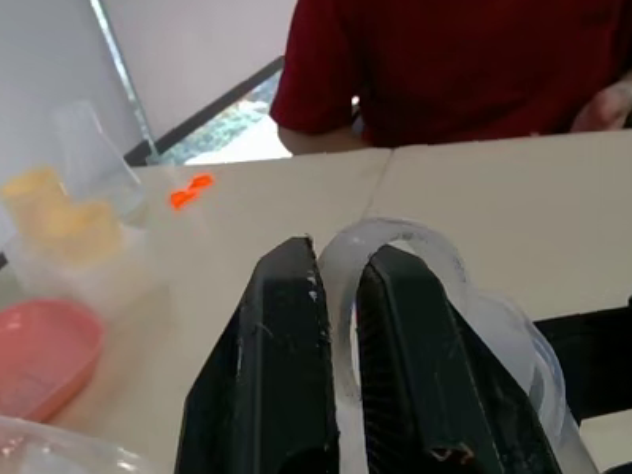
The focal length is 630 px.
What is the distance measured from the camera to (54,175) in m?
0.549

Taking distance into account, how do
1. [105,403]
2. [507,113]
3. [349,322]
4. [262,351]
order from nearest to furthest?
[262,351] < [349,322] < [105,403] < [507,113]

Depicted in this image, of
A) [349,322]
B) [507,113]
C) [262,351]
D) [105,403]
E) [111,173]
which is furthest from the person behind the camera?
[507,113]

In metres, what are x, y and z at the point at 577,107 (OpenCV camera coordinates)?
(0.374, -0.187, 0.911)

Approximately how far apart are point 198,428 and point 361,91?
0.913 m

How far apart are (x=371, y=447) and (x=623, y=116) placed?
92.8 centimetres

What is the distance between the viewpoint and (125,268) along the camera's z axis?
1.679 ft

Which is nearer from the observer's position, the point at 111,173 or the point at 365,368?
the point at 365,368

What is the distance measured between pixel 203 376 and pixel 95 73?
3.347ft

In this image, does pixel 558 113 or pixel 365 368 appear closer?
pixel 365 368

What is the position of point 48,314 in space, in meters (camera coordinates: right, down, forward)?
(-0.216, 0.063, 0.491)

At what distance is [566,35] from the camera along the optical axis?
86.2 centimetres

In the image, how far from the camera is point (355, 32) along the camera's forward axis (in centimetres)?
86.6

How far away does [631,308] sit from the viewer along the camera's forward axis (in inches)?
6.18

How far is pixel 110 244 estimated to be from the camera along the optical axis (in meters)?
0.508

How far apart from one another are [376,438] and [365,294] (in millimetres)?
20

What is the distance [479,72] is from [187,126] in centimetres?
58.1

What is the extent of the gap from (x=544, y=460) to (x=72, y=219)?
0.515 m

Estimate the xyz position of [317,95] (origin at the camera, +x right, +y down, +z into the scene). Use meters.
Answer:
(0.001, -0.204, 0.898)

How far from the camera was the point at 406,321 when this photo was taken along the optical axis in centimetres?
7.4

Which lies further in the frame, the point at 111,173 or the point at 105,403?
the point at 111,173

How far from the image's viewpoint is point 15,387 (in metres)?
0.441

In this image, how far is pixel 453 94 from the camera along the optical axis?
2.925 ft
